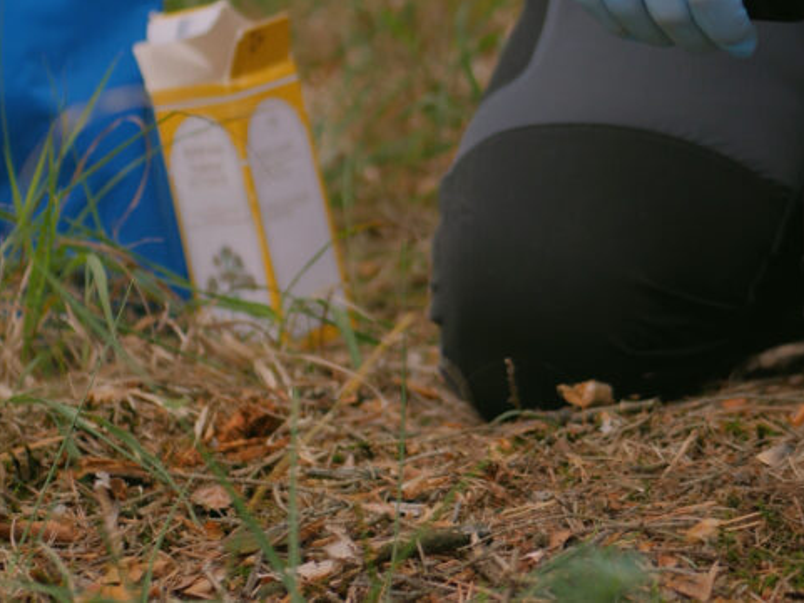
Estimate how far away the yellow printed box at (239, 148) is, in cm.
243.3
